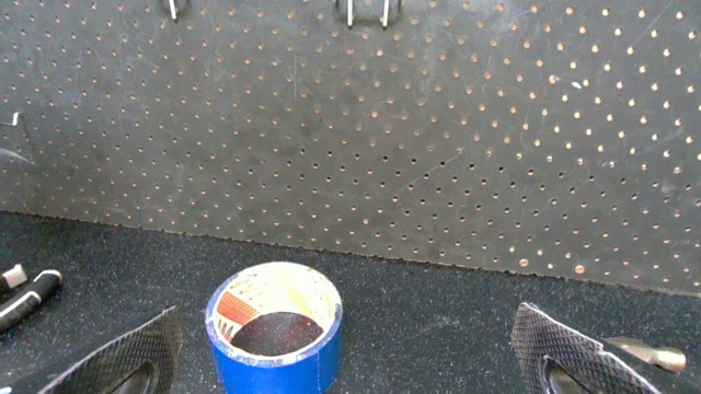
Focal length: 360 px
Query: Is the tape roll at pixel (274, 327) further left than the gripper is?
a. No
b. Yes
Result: b.
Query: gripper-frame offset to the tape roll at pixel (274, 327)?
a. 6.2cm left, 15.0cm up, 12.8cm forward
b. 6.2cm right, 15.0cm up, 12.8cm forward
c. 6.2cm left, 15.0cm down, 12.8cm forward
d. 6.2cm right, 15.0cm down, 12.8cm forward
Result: c.
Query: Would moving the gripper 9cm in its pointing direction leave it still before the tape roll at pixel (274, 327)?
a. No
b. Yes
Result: b.
